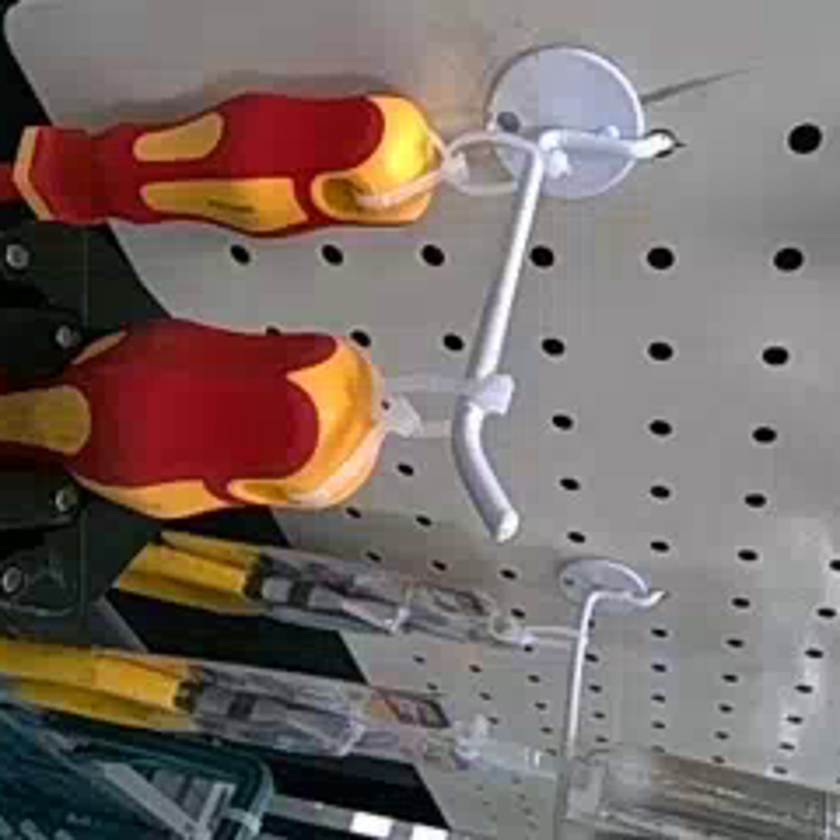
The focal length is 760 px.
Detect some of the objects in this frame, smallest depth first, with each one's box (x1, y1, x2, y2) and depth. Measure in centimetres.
- white metal pegboard hook: [452, 46, 682, 542]; 16.0 cm
- white metal pegboard hook: [553, 560, 665, 840]; 28.5 cm
- clear plastic package: [116, 532, 528, 648]; 29.3 cm

